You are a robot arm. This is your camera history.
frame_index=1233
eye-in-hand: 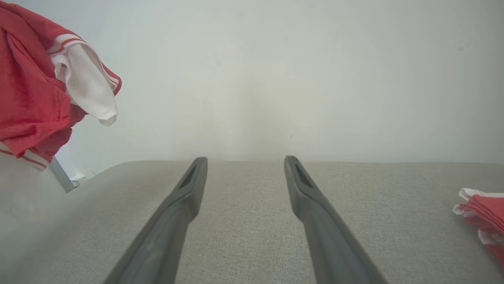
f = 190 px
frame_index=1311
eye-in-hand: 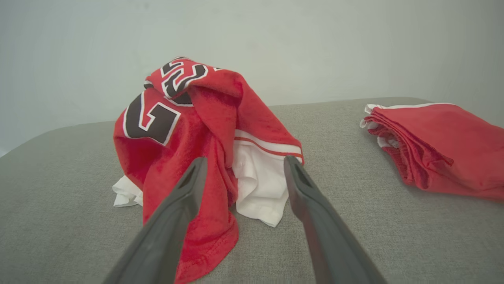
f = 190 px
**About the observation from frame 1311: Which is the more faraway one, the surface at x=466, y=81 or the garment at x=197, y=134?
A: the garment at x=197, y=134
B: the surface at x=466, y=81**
B

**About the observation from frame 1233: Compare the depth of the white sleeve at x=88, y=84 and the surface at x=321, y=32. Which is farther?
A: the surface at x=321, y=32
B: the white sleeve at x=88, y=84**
A

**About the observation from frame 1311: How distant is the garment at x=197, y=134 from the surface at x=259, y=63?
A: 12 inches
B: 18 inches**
B

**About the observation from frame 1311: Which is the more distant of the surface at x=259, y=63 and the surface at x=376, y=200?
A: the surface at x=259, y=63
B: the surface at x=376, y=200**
A

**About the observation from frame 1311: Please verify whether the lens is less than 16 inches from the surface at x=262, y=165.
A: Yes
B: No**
A

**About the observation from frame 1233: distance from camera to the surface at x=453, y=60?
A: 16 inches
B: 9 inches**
A

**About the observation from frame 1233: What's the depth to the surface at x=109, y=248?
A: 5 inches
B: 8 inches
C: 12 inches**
C

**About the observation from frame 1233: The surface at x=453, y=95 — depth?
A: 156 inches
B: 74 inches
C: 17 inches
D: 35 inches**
C

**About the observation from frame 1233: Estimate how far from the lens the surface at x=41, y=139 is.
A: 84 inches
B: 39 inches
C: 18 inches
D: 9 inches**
D

